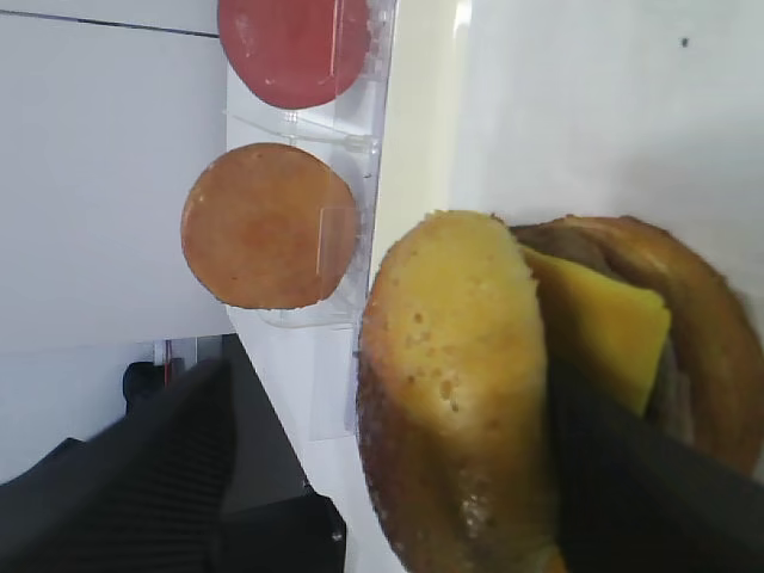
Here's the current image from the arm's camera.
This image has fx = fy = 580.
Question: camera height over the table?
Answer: roughly 5.3in

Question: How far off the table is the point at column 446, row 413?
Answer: roughly 3.2in

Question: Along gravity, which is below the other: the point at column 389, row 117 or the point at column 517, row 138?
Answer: the point at column 517, row 138

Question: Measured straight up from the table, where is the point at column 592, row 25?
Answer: roughly 0.0in

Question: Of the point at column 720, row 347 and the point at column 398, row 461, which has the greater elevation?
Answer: the point at column 398, row 461

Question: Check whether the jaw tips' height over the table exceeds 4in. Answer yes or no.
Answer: no

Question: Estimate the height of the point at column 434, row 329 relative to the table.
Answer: roughly 3.2in

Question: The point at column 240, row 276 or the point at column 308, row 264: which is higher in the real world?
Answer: the point at column 240, row 276

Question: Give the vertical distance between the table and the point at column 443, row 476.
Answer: roughly 3.3in

